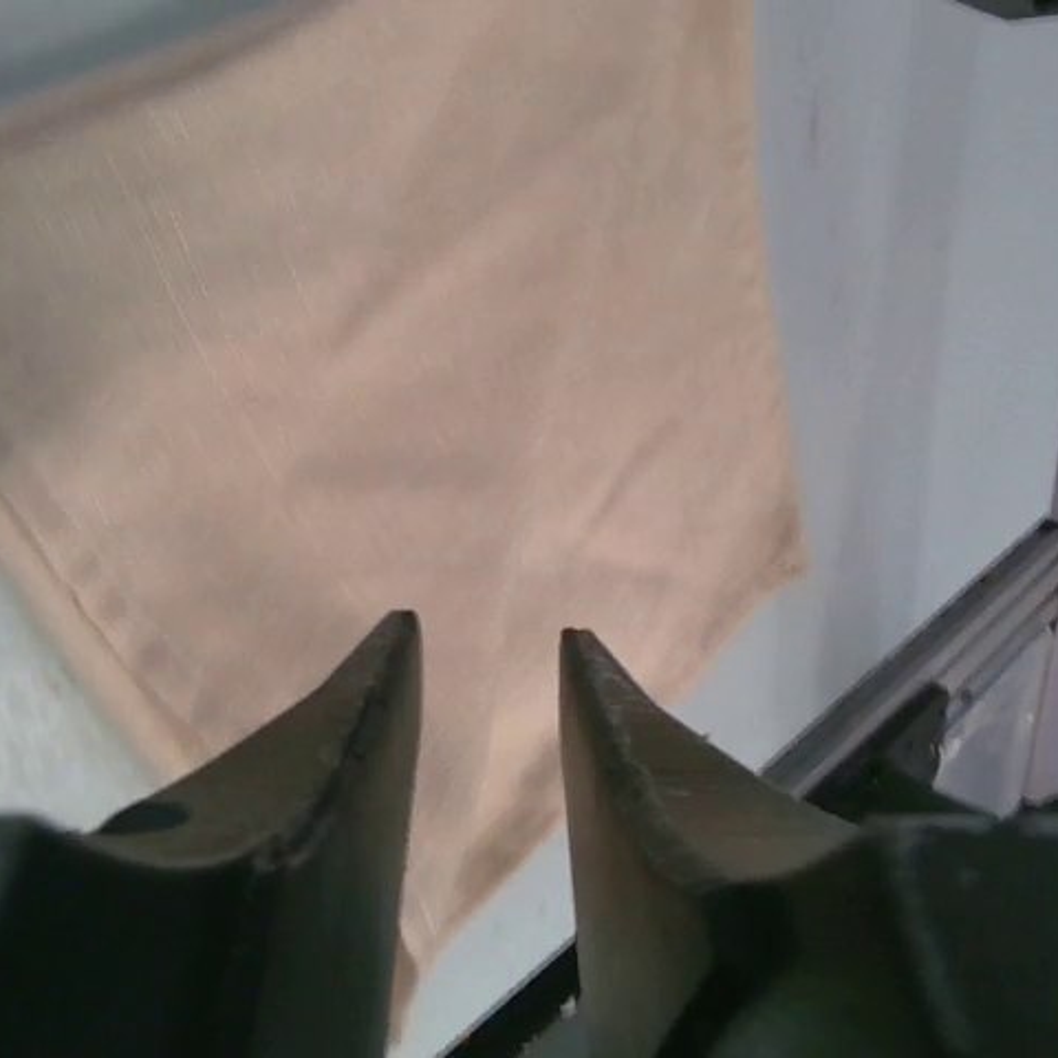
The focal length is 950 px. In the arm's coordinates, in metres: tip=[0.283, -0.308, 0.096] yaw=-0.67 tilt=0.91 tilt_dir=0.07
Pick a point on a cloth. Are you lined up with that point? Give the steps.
Cloth: at (298, 318)
Where the gripper would land, going straight down: (217, 528)
Error right in the picture: about 0.023 m
Error up in the picture: about 0.044 m
Picture right, in the arm's axes = (cos(yaw), sin(yaw)) = (cos(-0.67), sin(-0.67)) = (0.784, -0.621)
Picture up, in the arm's axes = (-sin(yaw), cos(yaw)) = (0.621, 0.784)
Move = error right * picture right + error up * picture up = 0.023 * (0.784, -0.621) + 0.044 * (0.621, 0.784) = (0.045, 0.020) m
Goal = tip + move = (0.283, -0.308) + (0.045, 0.020) = (0.328, -0.288) m
Length of the move = sqrt(0.045^2 + 0.020^2) = 0.049 m
Lined up (within 0.02 m)? 0.049 >= 0.02, so no
